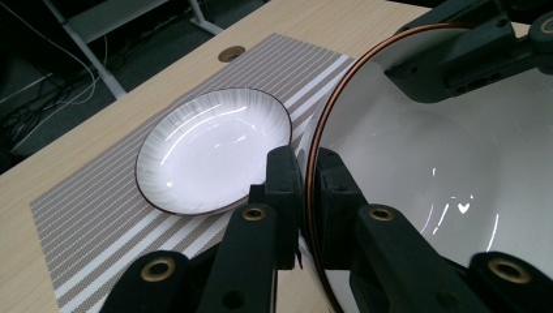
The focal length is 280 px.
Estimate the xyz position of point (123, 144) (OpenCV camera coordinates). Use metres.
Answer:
(-0.217, -0.018, 0.398)

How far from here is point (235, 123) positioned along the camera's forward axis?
36.2 centimetres

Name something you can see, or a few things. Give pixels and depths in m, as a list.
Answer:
- top bowl (424, 170): 0.142 m
- plate (208, 150): 0.343 m

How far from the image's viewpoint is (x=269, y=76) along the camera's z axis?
1.392 feet

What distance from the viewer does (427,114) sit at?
0.448 ft

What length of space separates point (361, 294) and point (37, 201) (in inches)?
17.50

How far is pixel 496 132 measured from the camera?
0.140m

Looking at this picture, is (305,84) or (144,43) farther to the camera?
(144,43)

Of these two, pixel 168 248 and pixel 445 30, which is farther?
pixel 168 248

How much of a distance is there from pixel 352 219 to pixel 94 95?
2.066 metres

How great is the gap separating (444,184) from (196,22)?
90.82 inches

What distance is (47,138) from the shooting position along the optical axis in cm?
156.4

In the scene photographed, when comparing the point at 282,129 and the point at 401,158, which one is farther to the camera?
the point at 282,129

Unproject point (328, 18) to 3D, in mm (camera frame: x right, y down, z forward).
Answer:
(90, -241, 494)

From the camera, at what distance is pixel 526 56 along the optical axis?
0.282 ft

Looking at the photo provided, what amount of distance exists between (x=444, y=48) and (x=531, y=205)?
8.9 cm

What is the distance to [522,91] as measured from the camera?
12.7 centimetres

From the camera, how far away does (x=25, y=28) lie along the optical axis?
60.12 inches
